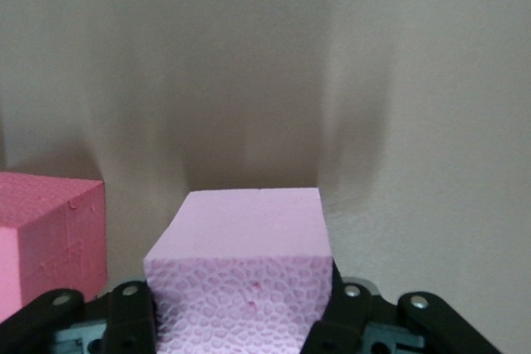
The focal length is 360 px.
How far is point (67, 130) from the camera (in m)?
0.184
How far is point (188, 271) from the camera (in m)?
0.113
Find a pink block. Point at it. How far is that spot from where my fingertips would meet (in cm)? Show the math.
Where the fingertips would meet: at (251, 271), depth ~ 16.4 cm
Pink block: at (239, 269), depth ~ 11.2 cm
Ahead = object depth - fingertip depth = 11.2 - 16.4 = -5.2 cm
Right of the fingertips ~ -0.1 cm
Down from the fingertips ~ -2.0 cm
Total distance = sqrt(ahead**2 + right**2 + down**2) = sqrt((-5.2)**2 + (-0.1)**2 + (-2.0)**2) = 5.6 cm
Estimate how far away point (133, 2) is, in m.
0.170
